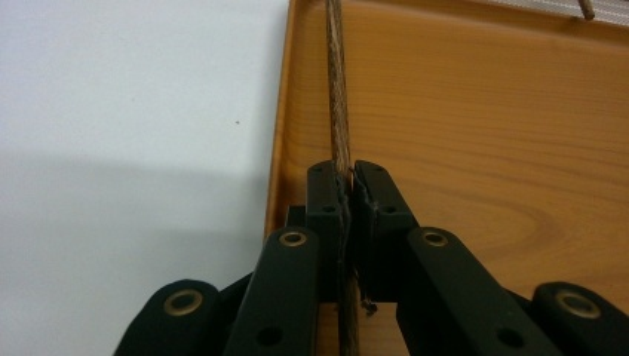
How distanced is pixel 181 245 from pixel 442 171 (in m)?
0.104

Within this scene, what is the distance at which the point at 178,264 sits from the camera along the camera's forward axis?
10.7 centimetres

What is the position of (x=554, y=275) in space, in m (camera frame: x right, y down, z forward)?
(0.088, 0.036, 0.117)

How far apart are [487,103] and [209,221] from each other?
0.139 m

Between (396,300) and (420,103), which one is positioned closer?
(396,300)

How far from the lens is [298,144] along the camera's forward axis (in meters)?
0.135

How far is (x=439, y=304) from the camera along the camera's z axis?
0.054 meters

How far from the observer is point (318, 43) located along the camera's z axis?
0.167 metres

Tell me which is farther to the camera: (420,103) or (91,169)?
(420,103)

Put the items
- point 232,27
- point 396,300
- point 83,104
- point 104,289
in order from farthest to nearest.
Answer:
1. point 232,27
2. point 83,104
3. point 104,289
4. point 396,300

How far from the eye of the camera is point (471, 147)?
0.139m

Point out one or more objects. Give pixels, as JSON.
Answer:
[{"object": "chopstick", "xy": [337, 95]}]

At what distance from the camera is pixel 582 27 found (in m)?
0.201

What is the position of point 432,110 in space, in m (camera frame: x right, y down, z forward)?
(0.055, -0.031, 0.147)

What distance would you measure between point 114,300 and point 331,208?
0.076m

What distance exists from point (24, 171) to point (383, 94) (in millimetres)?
146

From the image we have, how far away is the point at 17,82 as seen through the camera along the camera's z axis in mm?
130

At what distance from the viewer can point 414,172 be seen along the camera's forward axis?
129mm
